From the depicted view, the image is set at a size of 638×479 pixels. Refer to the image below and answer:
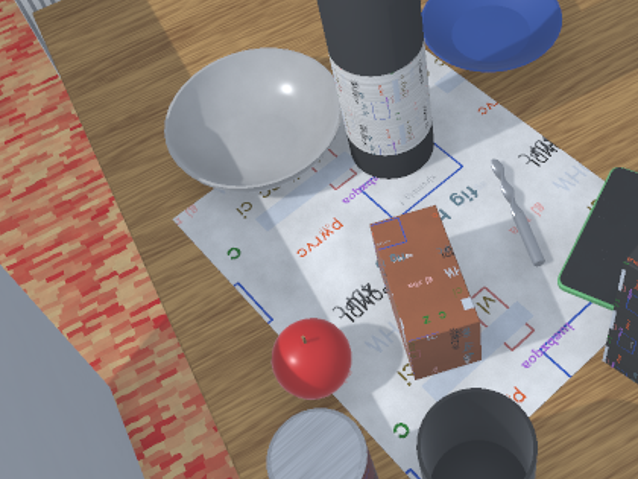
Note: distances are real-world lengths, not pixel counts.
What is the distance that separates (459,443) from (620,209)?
0.274 m

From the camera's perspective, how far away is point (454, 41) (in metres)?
0.998

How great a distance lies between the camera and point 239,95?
0.991 metres

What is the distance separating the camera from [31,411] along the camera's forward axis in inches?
49.07

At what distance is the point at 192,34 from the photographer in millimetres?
1076

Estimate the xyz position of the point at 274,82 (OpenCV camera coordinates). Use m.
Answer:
(-0.049, -0.171, 0.987)

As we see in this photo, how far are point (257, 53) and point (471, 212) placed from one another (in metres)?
0.294

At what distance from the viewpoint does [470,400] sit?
68.4 cm

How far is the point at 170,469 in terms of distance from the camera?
70.31 inches

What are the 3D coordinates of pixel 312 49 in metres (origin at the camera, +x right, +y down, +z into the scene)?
(-0.008, -0.218, 1.032)

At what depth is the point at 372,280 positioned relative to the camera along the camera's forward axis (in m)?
0.857

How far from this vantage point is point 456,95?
961 millimetres

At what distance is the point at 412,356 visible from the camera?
0.756m

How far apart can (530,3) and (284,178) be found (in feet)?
1.192

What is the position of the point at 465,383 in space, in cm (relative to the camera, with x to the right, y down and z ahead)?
(12.8, 12.5, 78.8)

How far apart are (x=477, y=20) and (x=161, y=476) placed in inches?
45.17
